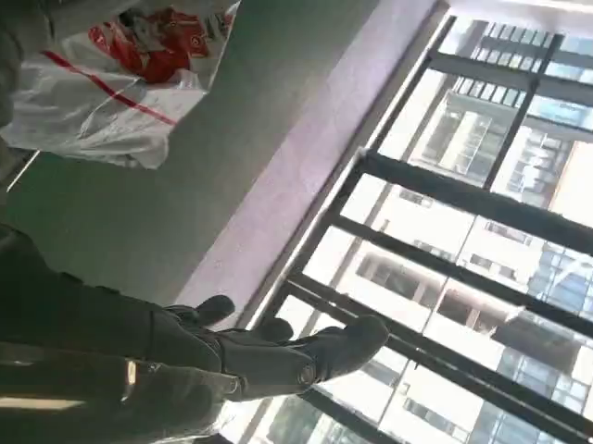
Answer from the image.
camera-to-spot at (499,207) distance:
2.48 m
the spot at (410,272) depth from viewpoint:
2.46 m
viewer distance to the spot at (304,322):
2.44 m
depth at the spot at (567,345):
2.15 m
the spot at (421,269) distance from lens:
2.45 m
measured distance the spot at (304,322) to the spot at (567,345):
1.41 m
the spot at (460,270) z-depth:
2.39 m
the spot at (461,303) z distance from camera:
2.33 m
